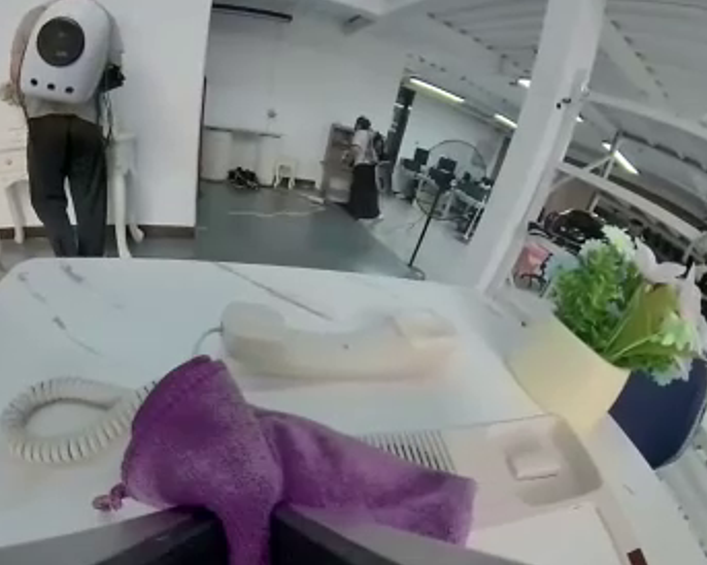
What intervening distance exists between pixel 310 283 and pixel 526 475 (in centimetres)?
30.7

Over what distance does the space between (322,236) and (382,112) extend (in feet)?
9.65

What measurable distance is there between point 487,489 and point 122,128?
7.604 ft

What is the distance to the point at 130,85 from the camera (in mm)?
1589

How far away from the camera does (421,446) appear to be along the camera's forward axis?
0.14m

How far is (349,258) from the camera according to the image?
118.68 inches

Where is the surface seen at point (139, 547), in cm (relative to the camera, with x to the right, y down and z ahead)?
(-4.6, 6.1, 4.3)

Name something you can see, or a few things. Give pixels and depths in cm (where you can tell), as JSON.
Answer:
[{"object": "cloth", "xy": [256, 462], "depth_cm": 8.6}, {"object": "coiled cord", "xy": [58, 413]}]

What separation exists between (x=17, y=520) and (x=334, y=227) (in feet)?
12.63

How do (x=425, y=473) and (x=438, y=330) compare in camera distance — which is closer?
(x=425, y=473)

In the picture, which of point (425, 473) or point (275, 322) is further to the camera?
point (275, 322)

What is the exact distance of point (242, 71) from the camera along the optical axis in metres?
3.93

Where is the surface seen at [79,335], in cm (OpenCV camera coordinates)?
(-21.8, 3.4, 18.6)

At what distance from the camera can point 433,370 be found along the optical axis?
28.2cm

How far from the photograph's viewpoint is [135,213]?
1.98 m

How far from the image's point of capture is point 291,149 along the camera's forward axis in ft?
15.64

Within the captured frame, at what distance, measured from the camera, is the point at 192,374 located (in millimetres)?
96

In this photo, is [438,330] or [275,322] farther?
[438,330]
